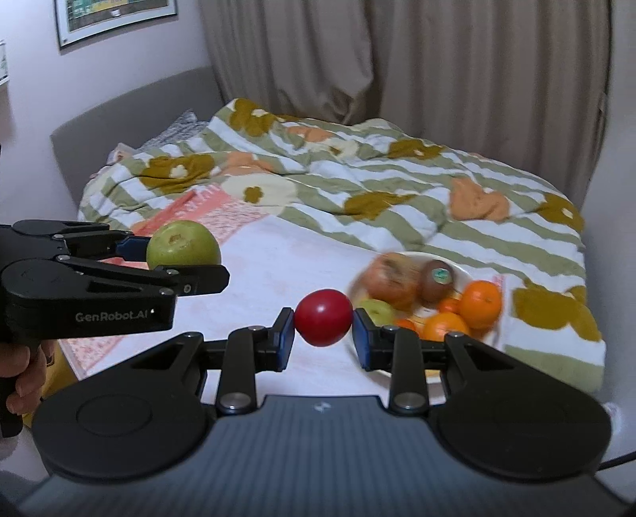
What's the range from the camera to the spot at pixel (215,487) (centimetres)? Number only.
3.1
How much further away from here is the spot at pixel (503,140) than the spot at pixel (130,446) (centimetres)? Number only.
111.0
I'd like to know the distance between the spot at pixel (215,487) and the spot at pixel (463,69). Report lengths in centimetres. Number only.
146.0
